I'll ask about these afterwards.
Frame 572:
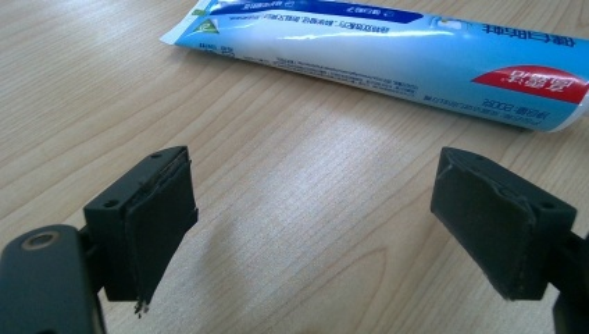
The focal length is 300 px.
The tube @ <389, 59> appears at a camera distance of 12.7 cm.
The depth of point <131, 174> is 7.8 cm.
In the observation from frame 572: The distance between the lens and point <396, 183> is 12.8 cm.
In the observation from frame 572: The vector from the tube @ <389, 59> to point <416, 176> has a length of 5.1 cm.
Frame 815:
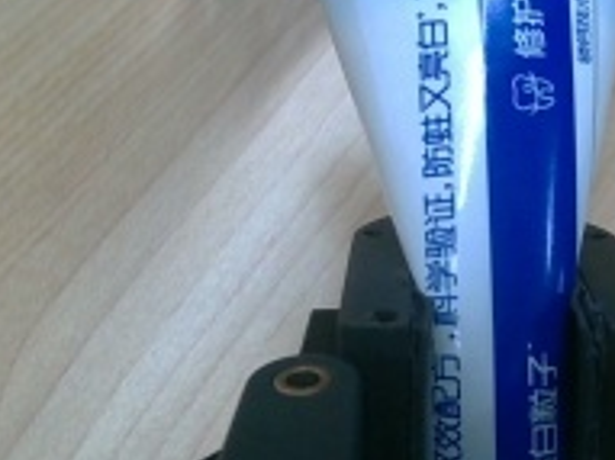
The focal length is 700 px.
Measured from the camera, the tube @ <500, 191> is 8.4 cm away.
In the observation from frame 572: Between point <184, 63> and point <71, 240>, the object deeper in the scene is point <184, 63>.
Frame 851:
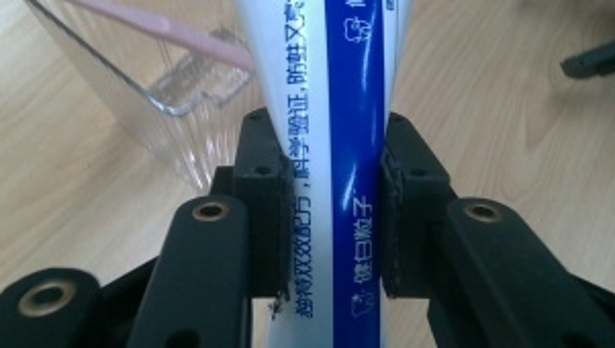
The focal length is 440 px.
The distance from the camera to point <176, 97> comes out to 27.9 cm.
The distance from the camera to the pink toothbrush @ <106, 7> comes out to 18.6 cm.
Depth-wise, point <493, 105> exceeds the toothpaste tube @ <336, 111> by 21.6 cm.
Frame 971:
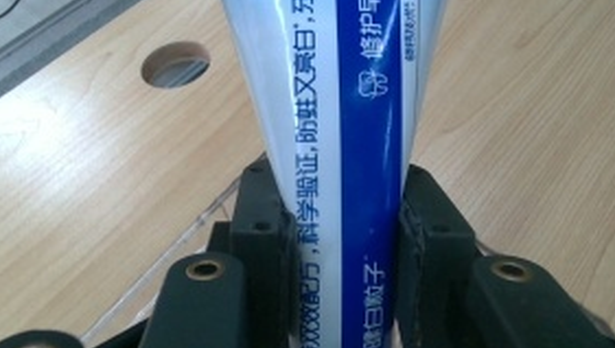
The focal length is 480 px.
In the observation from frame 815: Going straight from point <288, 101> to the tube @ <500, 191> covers 9.6 cm.
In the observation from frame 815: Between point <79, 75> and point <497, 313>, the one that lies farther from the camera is point <79, 75>.
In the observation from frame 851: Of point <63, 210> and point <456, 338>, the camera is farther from point <63, 210>.
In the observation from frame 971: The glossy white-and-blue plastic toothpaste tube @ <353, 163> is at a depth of 8.7 cm.
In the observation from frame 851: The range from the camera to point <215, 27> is 30.4 cm.
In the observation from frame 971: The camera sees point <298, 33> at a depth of 8.4 cm.
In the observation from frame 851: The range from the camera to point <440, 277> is 8.2 cm.
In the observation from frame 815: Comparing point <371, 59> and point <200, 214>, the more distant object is point <200, 214>.
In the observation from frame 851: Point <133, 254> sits 24.2 cm from the camera.
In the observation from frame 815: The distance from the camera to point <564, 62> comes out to 8.3 cm.
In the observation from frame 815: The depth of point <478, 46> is 8.3 cm.
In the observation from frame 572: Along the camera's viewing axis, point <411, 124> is 14.2 cm out.
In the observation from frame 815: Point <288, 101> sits 17.2 cm from the camera.
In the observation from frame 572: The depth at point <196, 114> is 14.6 cm.
